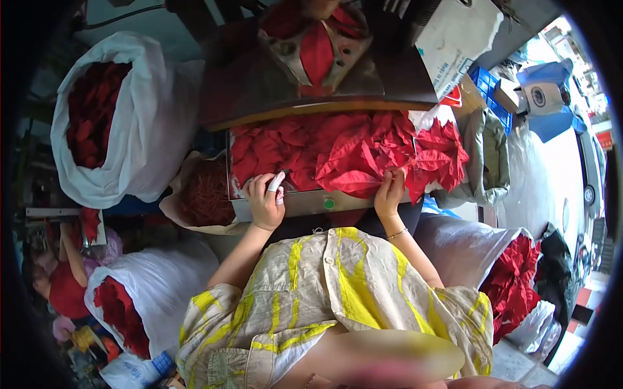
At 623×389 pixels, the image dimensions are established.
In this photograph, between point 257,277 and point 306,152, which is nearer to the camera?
point 257,277

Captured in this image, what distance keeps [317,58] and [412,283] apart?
34.6 centimetres

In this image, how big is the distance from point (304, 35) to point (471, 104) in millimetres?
825

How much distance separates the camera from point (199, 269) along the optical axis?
83.0cm

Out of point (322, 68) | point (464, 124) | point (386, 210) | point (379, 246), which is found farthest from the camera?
point (464, 124)

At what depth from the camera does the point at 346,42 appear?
0.243 meters

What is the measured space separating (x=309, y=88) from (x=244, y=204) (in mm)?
327

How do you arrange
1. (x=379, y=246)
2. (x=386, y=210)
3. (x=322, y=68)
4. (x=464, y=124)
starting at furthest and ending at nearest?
(x=464, y=124)
(x=386, y=210)
(x=379, y=246)
(x=322, y=68)

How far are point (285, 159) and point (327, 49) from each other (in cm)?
27.9

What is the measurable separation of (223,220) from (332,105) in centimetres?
46.8

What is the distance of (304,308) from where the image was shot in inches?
8.17

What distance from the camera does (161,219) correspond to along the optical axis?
982mm

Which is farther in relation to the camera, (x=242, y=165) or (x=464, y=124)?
(x=464, y=124)

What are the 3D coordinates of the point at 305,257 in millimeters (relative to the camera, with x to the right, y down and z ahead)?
(-15, 95, 292)

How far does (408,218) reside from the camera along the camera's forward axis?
1.913 ft

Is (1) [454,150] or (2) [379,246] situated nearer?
(2) [379,246]

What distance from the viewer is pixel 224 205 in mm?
626

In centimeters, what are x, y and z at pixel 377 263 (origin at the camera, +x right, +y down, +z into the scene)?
(9.1, 10.2, 27.3)

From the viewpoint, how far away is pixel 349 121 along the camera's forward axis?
0.449m

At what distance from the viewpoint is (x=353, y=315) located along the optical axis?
190 millimetres

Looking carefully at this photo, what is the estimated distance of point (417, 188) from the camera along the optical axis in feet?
1.303

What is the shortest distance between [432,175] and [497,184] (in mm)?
413

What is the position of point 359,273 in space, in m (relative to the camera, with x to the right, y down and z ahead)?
(0.060, 0.109, 0.255)
